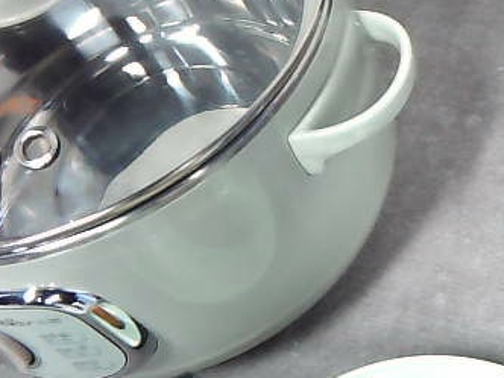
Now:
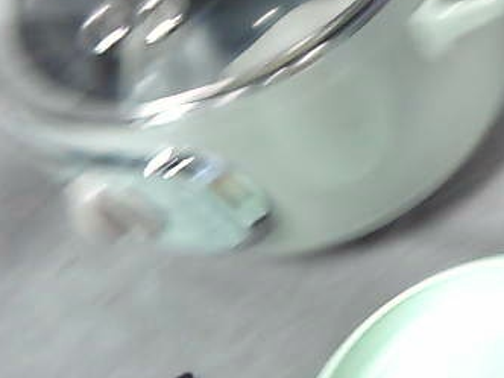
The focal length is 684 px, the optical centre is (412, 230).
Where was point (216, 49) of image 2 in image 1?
[93, 176]
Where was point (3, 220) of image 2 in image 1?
out of view
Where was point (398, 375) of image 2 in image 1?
out of view
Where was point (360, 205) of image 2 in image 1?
[243, 321]
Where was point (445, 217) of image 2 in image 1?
[332, 323]
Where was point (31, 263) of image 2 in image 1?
out of view
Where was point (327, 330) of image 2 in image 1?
out of view
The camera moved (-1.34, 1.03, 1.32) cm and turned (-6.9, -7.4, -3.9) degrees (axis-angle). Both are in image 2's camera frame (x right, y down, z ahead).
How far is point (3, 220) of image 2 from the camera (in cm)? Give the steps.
Same point in image 1: out of view, so can't triangulate
Depth by eye ≈ 42.9 cm
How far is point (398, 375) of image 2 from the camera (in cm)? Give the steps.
Same point in image 1: out of view, so can't triangulate
Depth by eye ≈ 30.7 cm
